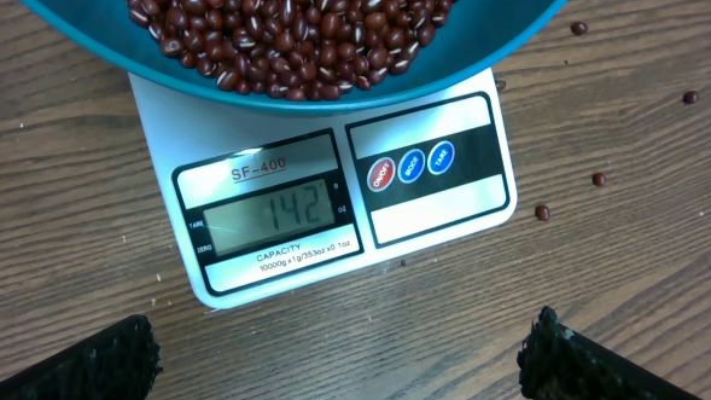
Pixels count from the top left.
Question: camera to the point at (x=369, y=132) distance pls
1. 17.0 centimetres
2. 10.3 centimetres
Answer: 1

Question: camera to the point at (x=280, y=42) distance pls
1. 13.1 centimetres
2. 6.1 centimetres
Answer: 1

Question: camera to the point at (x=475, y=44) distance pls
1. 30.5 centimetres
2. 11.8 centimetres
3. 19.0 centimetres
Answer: 2

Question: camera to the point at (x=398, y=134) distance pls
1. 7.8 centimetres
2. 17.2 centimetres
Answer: 2

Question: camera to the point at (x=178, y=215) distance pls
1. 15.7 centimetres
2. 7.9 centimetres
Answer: 1

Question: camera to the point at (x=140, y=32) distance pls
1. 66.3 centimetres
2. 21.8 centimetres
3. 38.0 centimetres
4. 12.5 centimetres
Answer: 4

